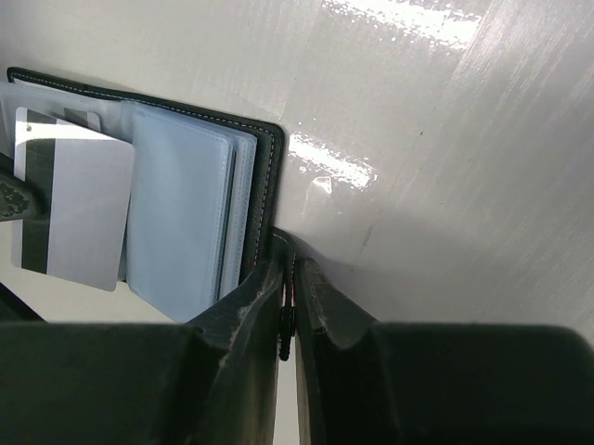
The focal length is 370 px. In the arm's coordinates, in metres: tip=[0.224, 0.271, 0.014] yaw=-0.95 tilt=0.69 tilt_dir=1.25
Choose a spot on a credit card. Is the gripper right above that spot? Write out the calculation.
Credit card: at (77, 167)
Where the gripper would land: (295, 259)
Error right in the image ≈ -0.102 m
Error up in the image ≈ 0.035 m
Image right, in the arm's axes = (cos(yaw), sin(yaw)) = (cos(-0.95), sin(-0.95)) = (0.582, -0.813)
Image up, in the arm's axes = (-sin(yaw), cos(yaw)) = (0.813, 0.582)
Move = error right × image right + error up × image up = -0.102 × (0.582, -0.813) + 0.035 × (0.813, 0.582) = (-0.031, 0.103) m
New position = tip + move = (0.224, 0.271) + (-0.031, 0.103) = (0.193, 0.374) m
Length of the move = √((-0.031)² + 0.103²) = 0.108 m
Lined up (within 0.02 m)? 0.108 ≥ 0.02, so no
